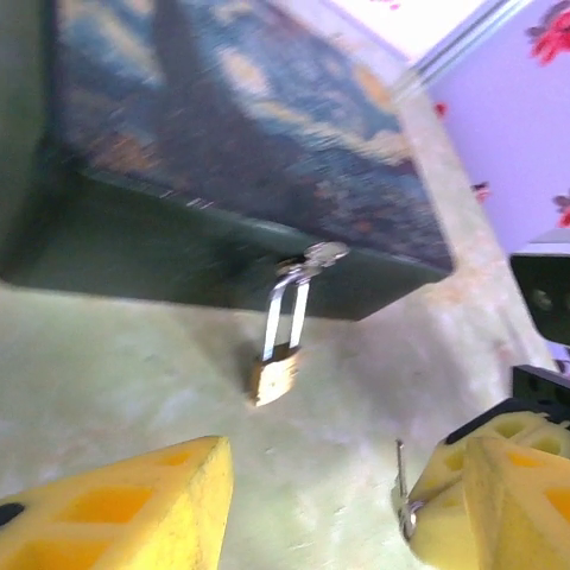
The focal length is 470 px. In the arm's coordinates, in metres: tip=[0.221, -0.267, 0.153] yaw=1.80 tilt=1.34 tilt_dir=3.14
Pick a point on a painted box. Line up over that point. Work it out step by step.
Painted box: pixel (211, 179)
Where the gripper would land: (80, 542)
Gap right in the image: about -0.027 m (measured in the arm's xy plane; from this camera angle, the point appears right of the landing spot)
Gap up in the image: about 0.107 m
Image right, in the arm's axes = (cos(yaw), sin(yaw)) = (cos(1.80), sin(1.80)) = (-0.227, 0.974)
Image up, in the arm's axes = (-sin(yaw), cos(yaw)) = (-0.974, -0.227)
Move = gap right * image right + gap up * image up = -0.027 * (-0.227, 0.974) + 0.107 * (-0.974, -0.227) = (-0.098, -0.051) m
New position = tip + move = (0.221, -0.267) + (-0.098, -0.051) = (0.123, -0.318) m
Distance to move = sqrt((-0.098)^2 + (-0.051)^2) = 0.110 m
Lined up to begin with (within 0.02 m)? 0.110 >= 0.02, so no
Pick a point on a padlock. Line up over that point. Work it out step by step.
Padlock: pixel (273, 375)
Where the gripper would land: (80, 542)
Gap right in the image: about 0.059 m
Gap up in the image: about 0.087 m
Image right, in the arm's axes = (cos(yaw), sin(yaw)) = (cos(1.80), sin(1.80)) = (-0.227, 0.974)
Image up, in the arm's axes = (-sin(yaw), cos(yaw)) = (-0.974, -0.227)
Move = gap right * image right + gap up * image up = 0.059 * (-0.227, 0.974) + 0.087 * (-0.974, -0.227) = (-0.098, 0.038) m
New position = tip + move = (0.221, -0.267) + (-0.098, 0.038) = (0.123, -0.229) m
Distance to move = sqrt((-0.098)^2 + 0.038^2) = 0.105 m
Lined up to begin with (within 0.02 m)? 0.105 >= 0.02, so no
